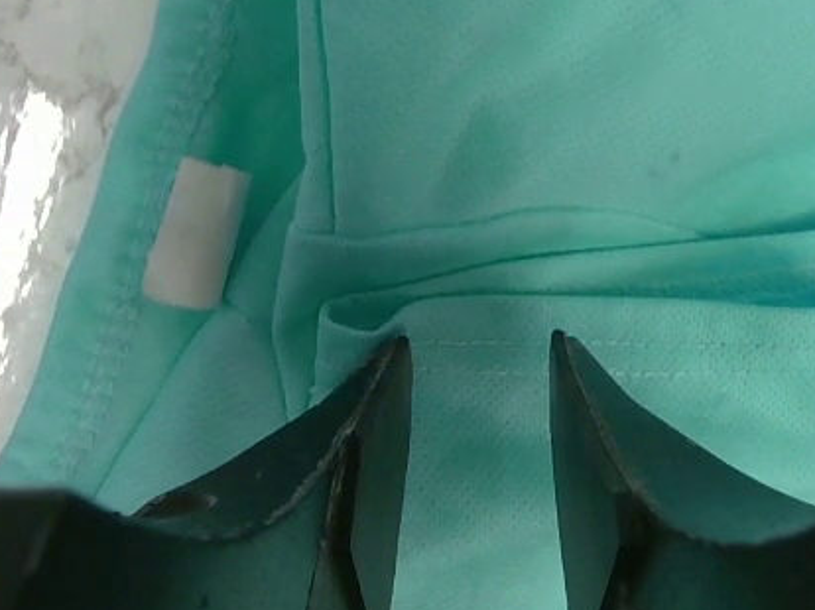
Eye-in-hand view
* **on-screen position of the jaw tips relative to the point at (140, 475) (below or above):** above
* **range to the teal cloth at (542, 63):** 0.153 m
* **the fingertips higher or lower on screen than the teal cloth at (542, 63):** lower
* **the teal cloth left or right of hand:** right
